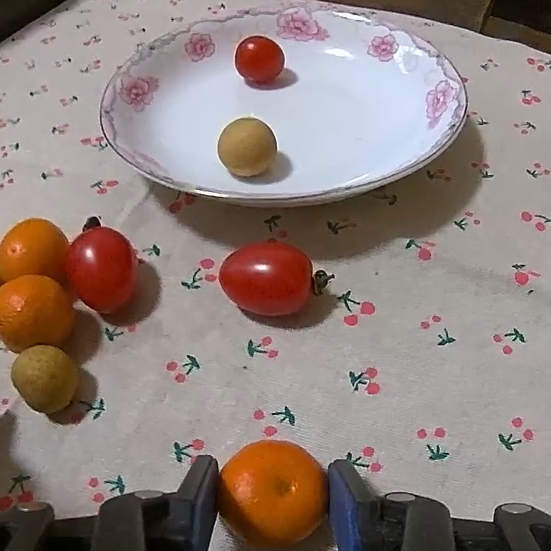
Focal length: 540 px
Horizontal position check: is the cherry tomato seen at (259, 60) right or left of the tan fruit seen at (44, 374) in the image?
right
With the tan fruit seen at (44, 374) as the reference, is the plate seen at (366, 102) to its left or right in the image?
right
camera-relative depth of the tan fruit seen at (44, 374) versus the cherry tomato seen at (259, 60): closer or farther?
closer
